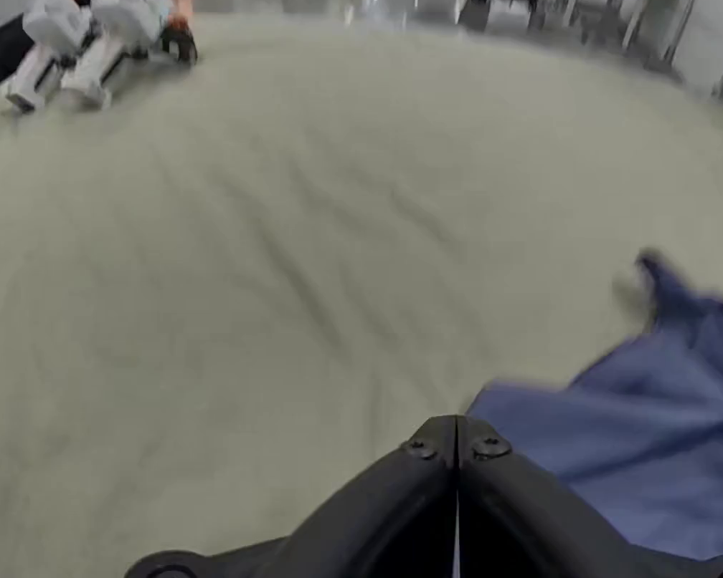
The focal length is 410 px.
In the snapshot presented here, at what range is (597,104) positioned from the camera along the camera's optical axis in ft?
1.76

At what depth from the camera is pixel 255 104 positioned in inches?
18.38

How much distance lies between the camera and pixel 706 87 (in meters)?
1.79

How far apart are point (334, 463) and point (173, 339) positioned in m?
0.13

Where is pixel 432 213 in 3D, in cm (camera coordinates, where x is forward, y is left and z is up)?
(33.6, -5.9, 6.4)

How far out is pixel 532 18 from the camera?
9.064 feet

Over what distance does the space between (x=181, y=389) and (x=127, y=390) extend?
38mm

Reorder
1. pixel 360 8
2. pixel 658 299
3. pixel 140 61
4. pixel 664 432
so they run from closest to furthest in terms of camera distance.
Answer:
pixel 664 432, pixel 658 299, pixel 140 61, pixel 360 8

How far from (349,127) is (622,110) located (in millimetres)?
470

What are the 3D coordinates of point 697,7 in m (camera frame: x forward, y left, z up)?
(1.795, -2.440, 2.145)

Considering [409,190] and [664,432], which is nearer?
[664,432]

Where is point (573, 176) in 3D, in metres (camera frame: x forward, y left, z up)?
(0.386, -0.227, 0.121)

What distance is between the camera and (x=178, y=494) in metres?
0.19

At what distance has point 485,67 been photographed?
597mm

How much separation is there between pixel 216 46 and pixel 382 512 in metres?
0.78

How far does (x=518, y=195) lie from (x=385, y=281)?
171mm

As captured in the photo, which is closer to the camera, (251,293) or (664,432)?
(664,432)

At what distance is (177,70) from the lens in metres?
0.55

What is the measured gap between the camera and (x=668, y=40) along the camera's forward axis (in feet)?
7.48

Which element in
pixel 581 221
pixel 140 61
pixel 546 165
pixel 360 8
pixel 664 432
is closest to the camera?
pixel 664 432

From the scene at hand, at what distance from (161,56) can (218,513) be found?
2.356ft

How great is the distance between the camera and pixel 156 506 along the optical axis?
0.19 meters
